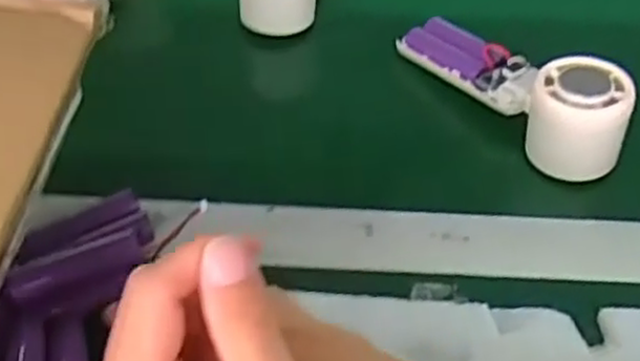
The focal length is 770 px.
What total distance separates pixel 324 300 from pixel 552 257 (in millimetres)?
133

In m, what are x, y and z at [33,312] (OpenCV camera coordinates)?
(-0.139, 0.064, 0.371)

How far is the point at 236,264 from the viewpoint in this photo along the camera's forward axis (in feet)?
0.782

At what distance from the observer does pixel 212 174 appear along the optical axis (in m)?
0.621

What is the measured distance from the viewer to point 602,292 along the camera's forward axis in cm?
40.8

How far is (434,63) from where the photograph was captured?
51.6 cm

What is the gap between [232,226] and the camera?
438 millimetres

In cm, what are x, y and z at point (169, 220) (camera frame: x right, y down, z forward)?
(-8.6, 2.3, 43.5)

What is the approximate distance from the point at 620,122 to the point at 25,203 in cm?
33.2

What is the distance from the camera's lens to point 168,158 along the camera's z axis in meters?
0.605

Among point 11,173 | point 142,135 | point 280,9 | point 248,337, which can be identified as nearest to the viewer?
point 248,337

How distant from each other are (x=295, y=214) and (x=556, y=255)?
0.149m

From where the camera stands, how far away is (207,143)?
2.034 feet

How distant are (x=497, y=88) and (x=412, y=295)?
0.154 m

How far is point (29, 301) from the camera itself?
0.375 meters

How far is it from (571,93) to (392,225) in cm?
12.6

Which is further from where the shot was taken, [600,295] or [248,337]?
[600,295]

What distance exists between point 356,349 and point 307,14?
1.035ft

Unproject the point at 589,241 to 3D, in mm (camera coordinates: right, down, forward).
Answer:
(153, 35, 440)

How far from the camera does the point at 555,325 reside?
0.389 m

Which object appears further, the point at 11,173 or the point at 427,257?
the point at 427,257

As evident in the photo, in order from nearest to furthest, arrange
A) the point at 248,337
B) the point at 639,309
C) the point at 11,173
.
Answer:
the point at 248,337
the point at 11,173
the point at 639,309

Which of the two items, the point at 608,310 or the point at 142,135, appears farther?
the point at 142,135
